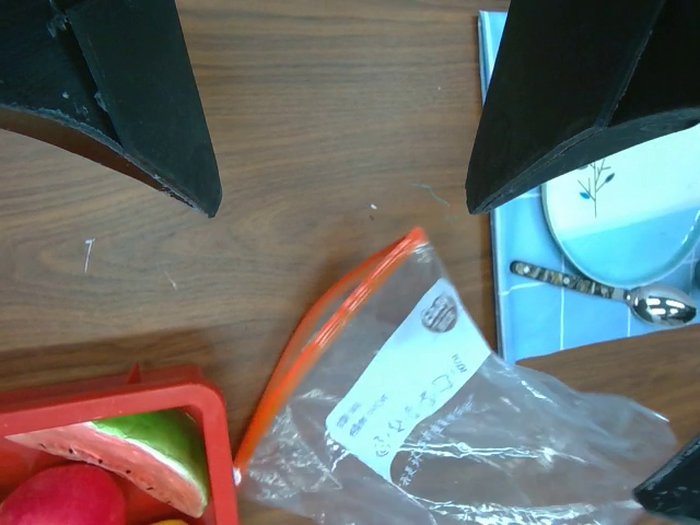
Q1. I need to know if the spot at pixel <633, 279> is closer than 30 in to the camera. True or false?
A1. True.

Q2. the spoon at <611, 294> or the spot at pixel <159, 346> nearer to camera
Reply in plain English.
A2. The spot at pixel <159, 346> sits closer.

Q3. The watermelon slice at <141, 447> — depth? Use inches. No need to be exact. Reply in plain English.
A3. 11 in, roughly.

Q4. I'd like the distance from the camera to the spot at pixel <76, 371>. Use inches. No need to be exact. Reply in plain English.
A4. 12 in.

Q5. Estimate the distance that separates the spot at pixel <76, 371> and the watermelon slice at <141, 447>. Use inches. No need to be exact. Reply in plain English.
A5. 3 in or so.

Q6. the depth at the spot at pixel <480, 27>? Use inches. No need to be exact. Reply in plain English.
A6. About 14 in.

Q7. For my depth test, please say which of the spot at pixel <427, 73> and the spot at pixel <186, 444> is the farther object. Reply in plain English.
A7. The spot at pixel <427, 73> is more distant.

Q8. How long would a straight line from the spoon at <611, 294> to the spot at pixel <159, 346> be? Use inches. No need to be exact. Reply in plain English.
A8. Just about 16 in.

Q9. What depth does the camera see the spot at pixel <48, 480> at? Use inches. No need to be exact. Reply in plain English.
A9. It's 11 in away.

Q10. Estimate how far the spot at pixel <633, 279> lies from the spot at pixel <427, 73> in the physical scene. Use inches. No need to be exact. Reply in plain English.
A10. It's about 11 in.

